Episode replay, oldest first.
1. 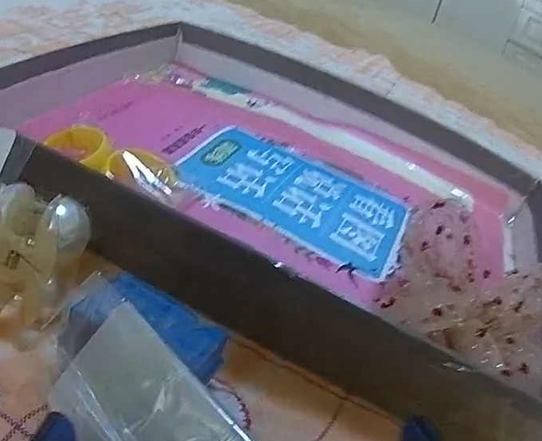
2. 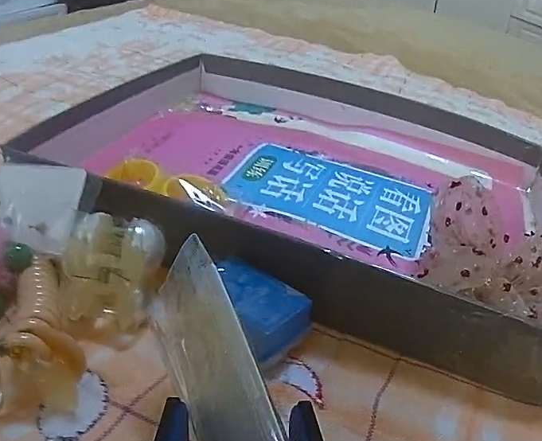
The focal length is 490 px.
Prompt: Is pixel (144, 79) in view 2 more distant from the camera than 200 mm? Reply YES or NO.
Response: YES

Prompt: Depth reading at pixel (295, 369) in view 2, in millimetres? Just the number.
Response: 180

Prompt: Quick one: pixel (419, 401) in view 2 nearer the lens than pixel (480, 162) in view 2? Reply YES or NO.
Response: YES

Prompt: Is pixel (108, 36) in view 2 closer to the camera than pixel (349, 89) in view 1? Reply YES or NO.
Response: NO

